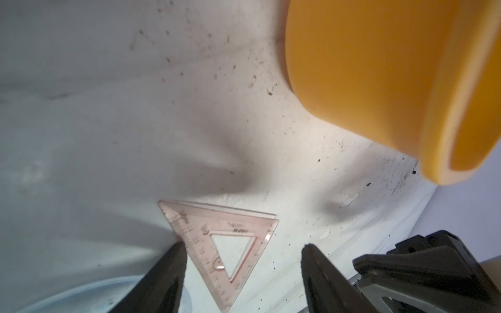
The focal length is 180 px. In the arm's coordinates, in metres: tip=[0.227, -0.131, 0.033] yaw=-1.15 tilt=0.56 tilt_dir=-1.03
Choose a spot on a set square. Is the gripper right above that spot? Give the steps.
Set square: pixel (230, 221)
Spot straight below the gripper: (229, 228)
Offset right in the picture ≈ 0.000 m
Offset up in the picture ≈ 0.005 m
Picture right, in the arm's axes = (cos(yaw), sin(yaw)) = (cos(-1.15), sin(-1.15)) = (0.408, -0.913)
Picture up, in the arm's axes = (-sin(yaw), cos(yaw)) = (0.913, 0.408)
Move = offset right * picture right + offset up * picture up = 0.000 * (0.408, -0.913) + 0.005 * (0.913, 0.408) = (0.005, 0.002) m
Goal = tip + move = (0.227, -0.131) + (0.005, 0.002) = (0.232, -0.129) m
Length of the move = sqrt(0.005^2 + 0.002^2) = 0.005 m
Lined up (within 0.02 m)? 0.005 < 0.02, so yes
